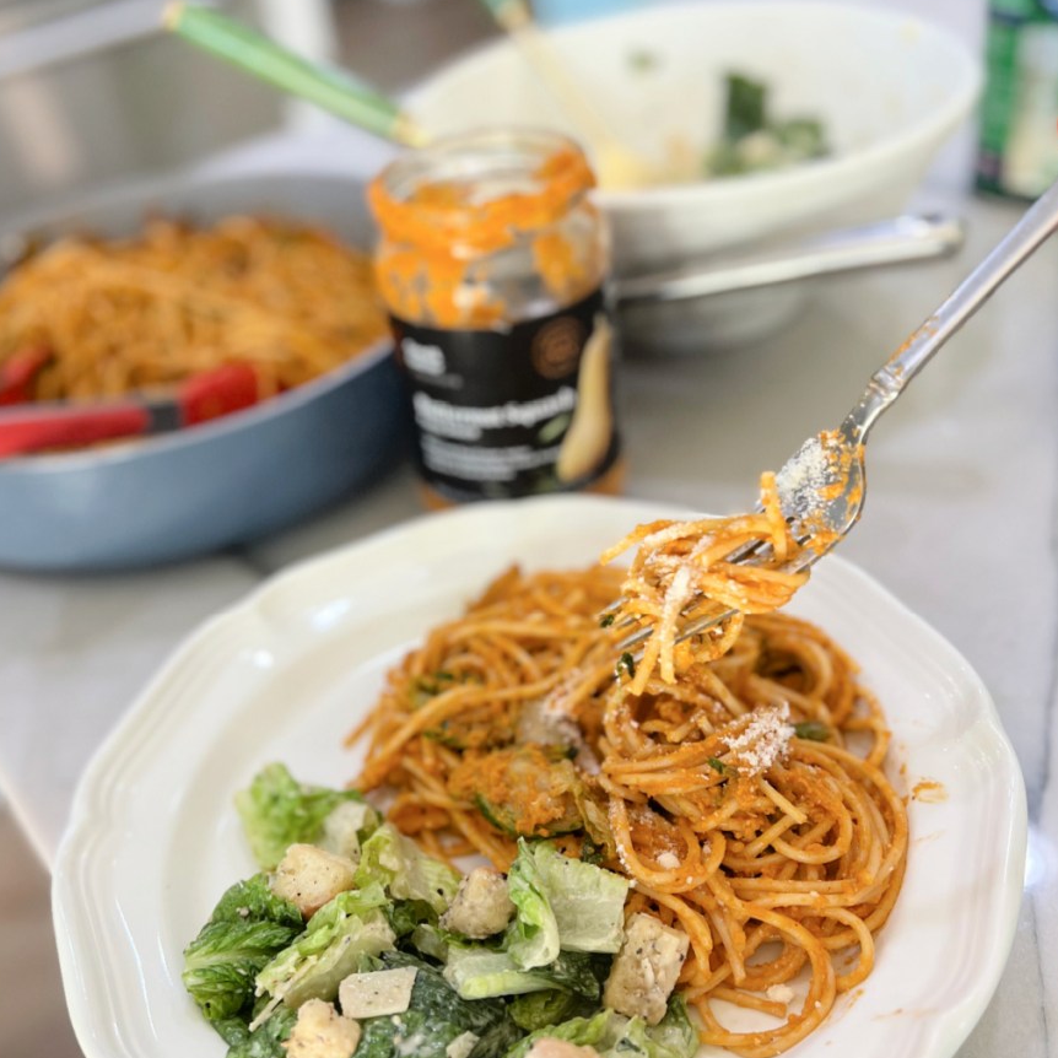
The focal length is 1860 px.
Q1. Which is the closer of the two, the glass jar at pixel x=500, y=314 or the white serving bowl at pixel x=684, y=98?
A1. the glass jar

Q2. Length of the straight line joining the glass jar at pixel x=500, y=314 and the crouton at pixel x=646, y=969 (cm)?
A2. 25.9 cm

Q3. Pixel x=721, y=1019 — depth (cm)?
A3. 56.4 cm

